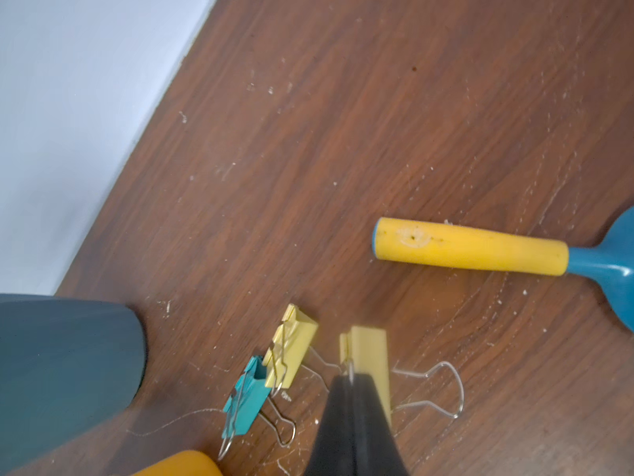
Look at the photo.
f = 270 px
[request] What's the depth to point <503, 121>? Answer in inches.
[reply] roughly 6.3 inches
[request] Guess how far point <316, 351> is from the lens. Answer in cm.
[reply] roughly 19.8 centimetres
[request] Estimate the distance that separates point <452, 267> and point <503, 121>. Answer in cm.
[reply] roughly 9.5 centimetres
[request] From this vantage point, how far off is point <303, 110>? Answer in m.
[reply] roughly 0.245 metres
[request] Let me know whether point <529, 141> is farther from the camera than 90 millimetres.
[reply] yes
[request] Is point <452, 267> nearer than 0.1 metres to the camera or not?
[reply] no
